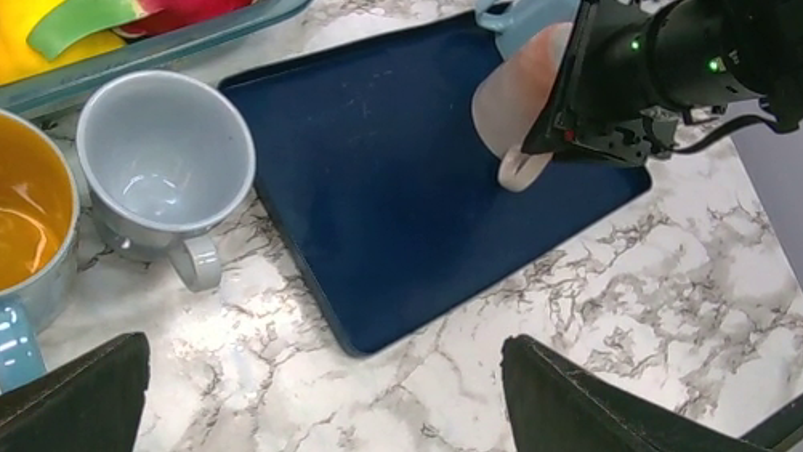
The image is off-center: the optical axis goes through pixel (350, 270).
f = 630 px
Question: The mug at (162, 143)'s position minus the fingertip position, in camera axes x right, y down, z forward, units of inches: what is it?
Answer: (-3.9, -3.6, 8.0)

